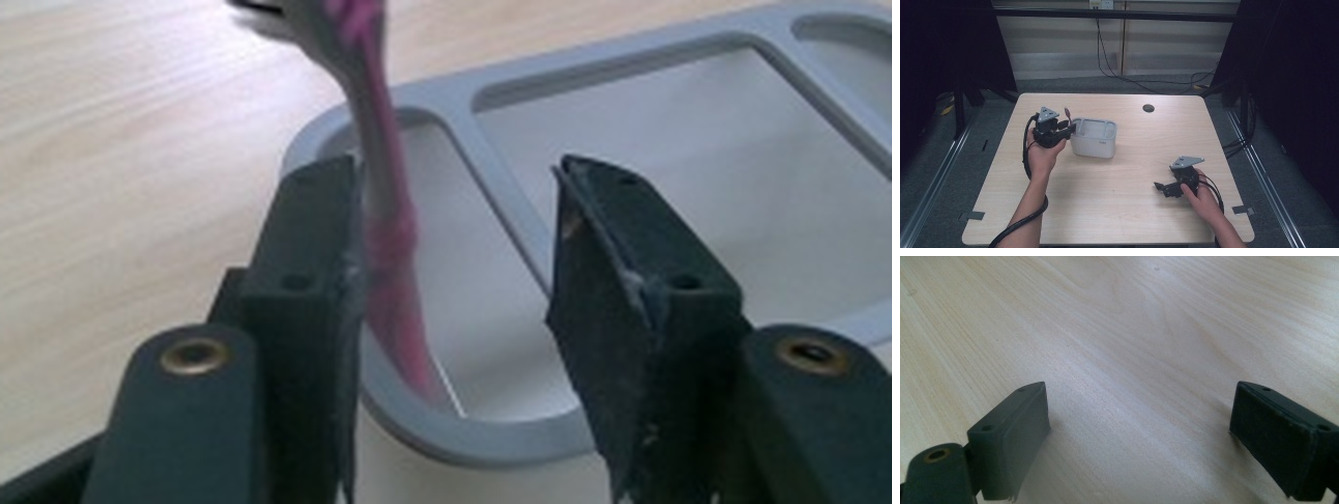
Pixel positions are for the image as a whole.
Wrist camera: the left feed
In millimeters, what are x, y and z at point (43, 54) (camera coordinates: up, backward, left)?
(81, -317, 165)

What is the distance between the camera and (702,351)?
7.8cm

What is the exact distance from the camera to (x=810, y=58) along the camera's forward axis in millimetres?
178

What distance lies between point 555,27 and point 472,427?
28.6 cm

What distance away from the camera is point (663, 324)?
0.08 metres

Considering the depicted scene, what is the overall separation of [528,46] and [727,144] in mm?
161

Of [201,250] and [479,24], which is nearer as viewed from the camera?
[201,250]

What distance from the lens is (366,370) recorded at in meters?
0.10

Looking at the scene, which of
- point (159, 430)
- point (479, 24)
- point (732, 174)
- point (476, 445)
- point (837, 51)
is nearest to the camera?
point (159, 430)

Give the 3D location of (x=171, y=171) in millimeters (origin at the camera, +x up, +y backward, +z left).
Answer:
(29, -285, 99)

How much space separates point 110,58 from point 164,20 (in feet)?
0.10

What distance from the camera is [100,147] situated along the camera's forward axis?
0.945 feet

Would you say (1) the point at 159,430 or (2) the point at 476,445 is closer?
(1) the point at 159,430

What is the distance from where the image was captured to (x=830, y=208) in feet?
0.67

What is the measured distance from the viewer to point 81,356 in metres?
0.24

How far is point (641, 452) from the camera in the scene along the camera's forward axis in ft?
0.27

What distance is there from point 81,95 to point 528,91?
0.698 feet
